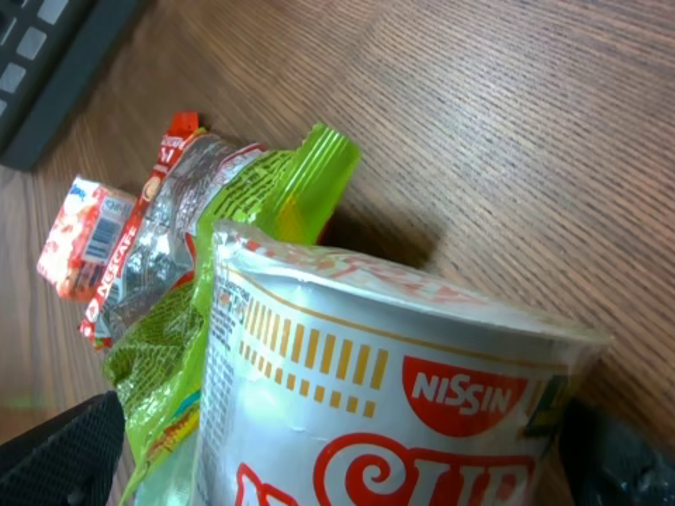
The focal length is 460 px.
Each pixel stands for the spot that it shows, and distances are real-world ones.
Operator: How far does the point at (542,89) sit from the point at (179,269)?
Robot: approx. 6.4 in
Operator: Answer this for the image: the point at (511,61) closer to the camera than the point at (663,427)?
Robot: no
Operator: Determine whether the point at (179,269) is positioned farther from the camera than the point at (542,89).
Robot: yes
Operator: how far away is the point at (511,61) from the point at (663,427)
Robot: approx. 5.2 in
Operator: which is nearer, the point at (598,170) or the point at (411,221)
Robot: the point at (598,170)
